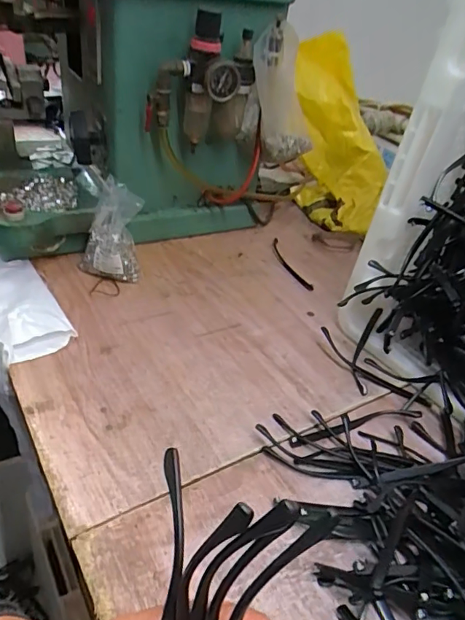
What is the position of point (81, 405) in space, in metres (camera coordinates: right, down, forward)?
(-0.141, 0.088, 0.461)

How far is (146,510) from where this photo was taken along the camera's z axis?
0.387 m

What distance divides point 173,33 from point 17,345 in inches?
14.94

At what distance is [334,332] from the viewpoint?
1.956 ft

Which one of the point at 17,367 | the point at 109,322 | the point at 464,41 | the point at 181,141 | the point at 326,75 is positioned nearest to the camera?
the point at 464,41

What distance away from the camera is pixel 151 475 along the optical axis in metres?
0.411

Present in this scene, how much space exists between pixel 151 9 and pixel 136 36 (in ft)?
0.110

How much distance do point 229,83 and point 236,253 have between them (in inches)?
9.34

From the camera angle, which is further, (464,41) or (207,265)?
(207,265)

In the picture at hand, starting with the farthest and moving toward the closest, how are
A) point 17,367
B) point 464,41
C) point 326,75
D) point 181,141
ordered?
point 326,75 > point 181,141 > point 17,367 > point 464,41

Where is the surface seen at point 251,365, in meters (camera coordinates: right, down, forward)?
(0.020, 0.060, 0.537)

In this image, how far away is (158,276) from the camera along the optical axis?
2.117ft

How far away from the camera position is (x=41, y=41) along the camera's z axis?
4.660ft

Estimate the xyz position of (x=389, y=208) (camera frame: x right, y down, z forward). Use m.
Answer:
(0.162, -0.105, 0.512)

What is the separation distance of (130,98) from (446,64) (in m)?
0.356

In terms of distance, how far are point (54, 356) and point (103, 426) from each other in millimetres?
107

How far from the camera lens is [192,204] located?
2.374 feet

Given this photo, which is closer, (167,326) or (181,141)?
(167,326)

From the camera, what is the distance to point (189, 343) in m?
0.556

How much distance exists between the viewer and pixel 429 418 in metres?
0.502

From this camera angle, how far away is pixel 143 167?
65.8cm

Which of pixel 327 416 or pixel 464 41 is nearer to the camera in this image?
pixel 464 41

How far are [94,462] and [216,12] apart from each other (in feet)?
1.637
